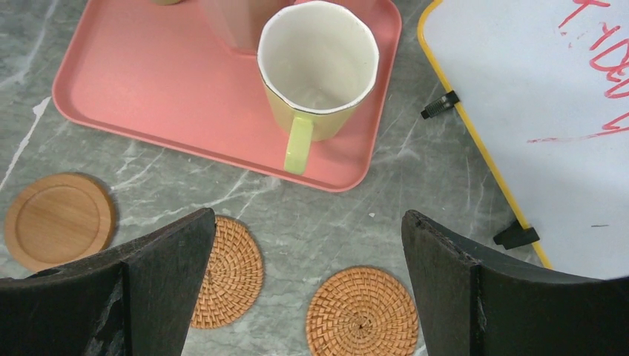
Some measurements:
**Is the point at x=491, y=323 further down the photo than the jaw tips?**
yes

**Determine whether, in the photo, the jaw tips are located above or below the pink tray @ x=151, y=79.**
below

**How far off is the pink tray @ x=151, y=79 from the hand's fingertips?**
0.260 m

